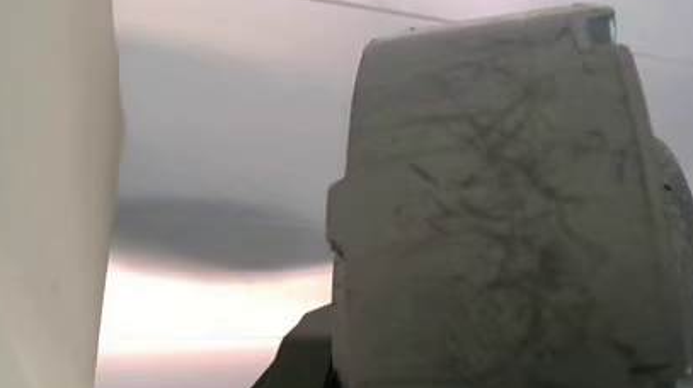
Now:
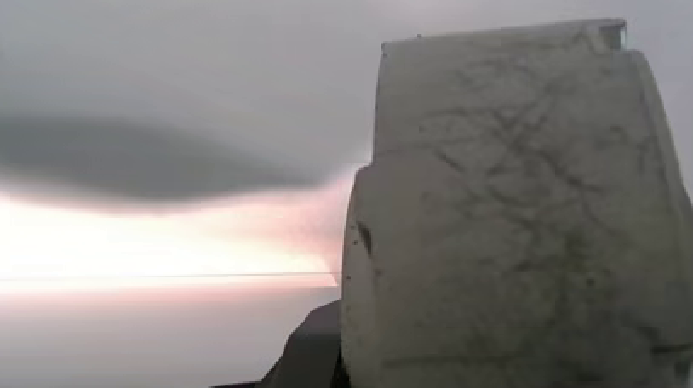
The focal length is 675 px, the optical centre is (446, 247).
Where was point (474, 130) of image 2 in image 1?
moved
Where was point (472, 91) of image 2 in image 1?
moved
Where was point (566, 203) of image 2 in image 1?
moved
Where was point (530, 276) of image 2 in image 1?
moved
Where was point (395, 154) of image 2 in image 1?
moved
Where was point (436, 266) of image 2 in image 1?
moved
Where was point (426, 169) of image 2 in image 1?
moved
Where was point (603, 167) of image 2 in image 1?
moved
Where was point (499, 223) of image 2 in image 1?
moved
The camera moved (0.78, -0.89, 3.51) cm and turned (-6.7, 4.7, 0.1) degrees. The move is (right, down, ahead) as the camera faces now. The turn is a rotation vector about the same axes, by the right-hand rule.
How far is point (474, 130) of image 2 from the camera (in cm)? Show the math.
Match in image 1: it moved, so can't triangulate
Depth ~ 7.2 cm
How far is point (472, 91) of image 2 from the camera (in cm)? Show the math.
Match in image 1: it moved, so can't triangulate
Depth ~ 7.5 cm
